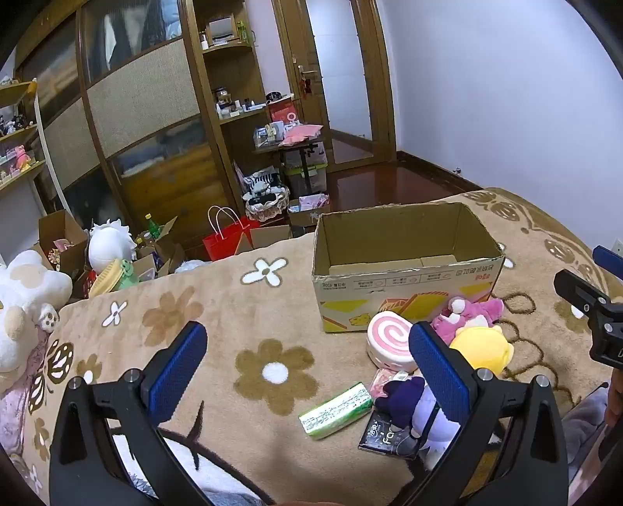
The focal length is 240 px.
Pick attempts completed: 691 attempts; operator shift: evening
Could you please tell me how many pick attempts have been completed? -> 691 attempts
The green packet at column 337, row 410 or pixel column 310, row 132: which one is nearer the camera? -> green packet at column 337, row 410
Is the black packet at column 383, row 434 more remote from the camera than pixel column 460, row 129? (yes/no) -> no
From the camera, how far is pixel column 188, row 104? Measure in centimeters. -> 94.8
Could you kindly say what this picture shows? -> It shows robot grippers over a bed with an open cardboard box, plush toys and small packets, in a cluttered bedroom.
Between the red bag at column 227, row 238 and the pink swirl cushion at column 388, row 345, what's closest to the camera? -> pink swirl cushion
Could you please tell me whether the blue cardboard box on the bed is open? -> It's open, but it's brown and yellow, not blue.
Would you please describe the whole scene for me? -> A bed with a tan flowered blanket holds an open cardboard box, several plush toys and a few small packets, with black and blue grippers reaching in from the front. Behind it are a large wardrobe, shelves of small items, cardboard boxes and a wooden door with a glass panel. A white plush toy sits at the left edge.
